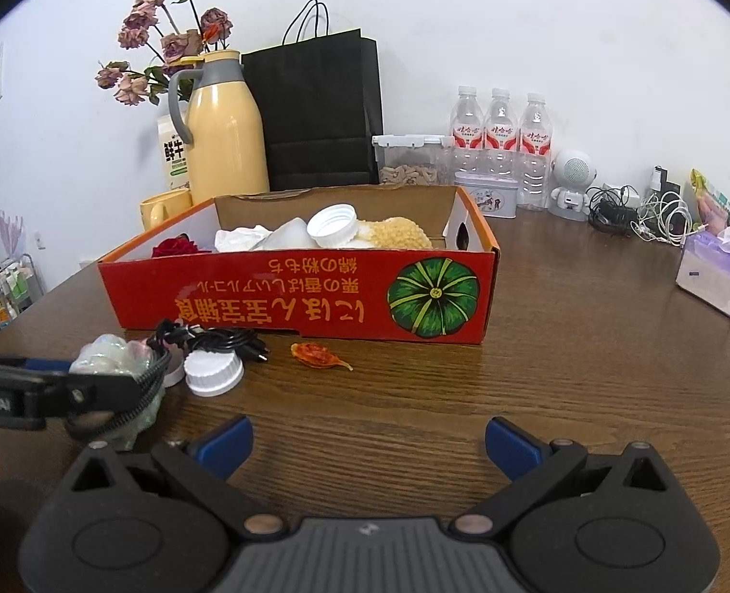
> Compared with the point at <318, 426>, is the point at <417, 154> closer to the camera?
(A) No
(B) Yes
(A)
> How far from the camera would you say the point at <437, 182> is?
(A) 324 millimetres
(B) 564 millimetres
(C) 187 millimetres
(B)
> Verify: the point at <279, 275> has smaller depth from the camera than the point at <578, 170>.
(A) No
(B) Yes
(B)
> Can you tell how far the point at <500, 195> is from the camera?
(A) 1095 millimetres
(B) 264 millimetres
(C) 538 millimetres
(C)
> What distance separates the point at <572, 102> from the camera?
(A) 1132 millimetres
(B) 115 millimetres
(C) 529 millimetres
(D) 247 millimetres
(C)
